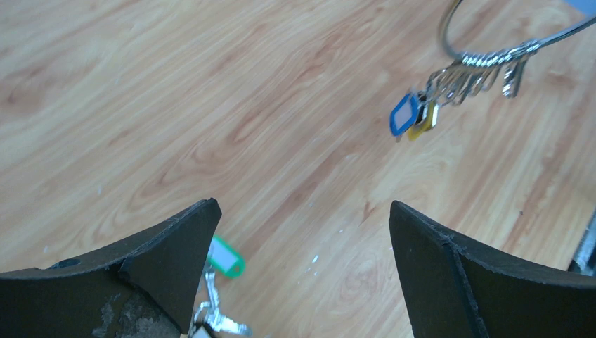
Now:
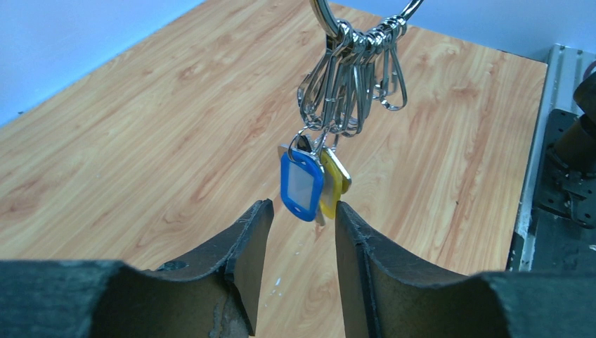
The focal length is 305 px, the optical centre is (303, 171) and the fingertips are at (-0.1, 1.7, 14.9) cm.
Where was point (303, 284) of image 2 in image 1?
[341, 267]
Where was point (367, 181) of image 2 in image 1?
[430, 164]
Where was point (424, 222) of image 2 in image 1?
[481, 227]
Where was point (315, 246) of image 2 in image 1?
[361, 227]
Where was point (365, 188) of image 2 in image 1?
[426, 172]
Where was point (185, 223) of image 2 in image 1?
[218, 167]
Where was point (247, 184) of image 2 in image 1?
[294, 136]
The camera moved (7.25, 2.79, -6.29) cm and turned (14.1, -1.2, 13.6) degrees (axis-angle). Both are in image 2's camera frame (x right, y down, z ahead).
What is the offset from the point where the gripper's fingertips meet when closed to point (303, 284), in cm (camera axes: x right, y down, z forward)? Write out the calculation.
In image 1: (341, 267)
Lens distortion: small
With the camera's turn undone = (341, 267) rotated by (-14.1, 1.2, -13.6) degrees = (386, 344)
Disparity in x = 386 - 303 = 83 px
Pixels from centre = 386 - 303 = 83 px
Depth = (focal length · move right - pixels from centre · move ahead) / disparity = (305 · 7.25 - 83 · (-6.29)) / 83 = (2211.25 - (-522.07)) / 83 = 2733.32 / 83 = 32.9 cm
Right of the camera = (x - centre x) · depth / focal length = (303 - 303) · 32.9 / 305 = 0.0 cm
Down from the camera = (y - centre y) · depth / focal length = (284 - 171) · 32.9 / 305 = 12.2 cm
From the fingertips = (right, down, depth) - fingertips = (0.0, 12.2, 32.9) - (-0.1, 1.7, 14.9) = (0.1, 10.5, 18.0) cm
Between the fingers? no
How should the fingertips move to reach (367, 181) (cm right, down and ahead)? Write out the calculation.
In image 1: (430, 164)
Lens distortion: small
With the camera's turn undone = (430, 164) rotated by (-14.1, 1.2, -13.6) degrees = (443, 208)
Disparity in x = 443 - 367 = 76 px
Pixels from centre = 443 - 303 = 140 px
Depth = (focal length · move right - pixels from centre · move ahead) / disparity = (305 · 7.25 - 140 · (-6.29)) / 76 = (2211.25 - (-880.6)) / 76 = 3091.85 / 76 = 40.7 cm
Right of the camera = (x - centre x) · depth / focal length = (367 - 303) · 40.7 / 305 = 8.5 cm
Down from the camera = (y - centre y) · depth / focal length = (181 - 171) · 40.7 / 305 = 1.3 cm
From the fingertips = (right, down, depth) - fingertips = (8.5, 1.3, 40.7) - (-0.1, 1.7, 14.9) = (8.6, -0.4, 25.8) cm
Between the fingers? no
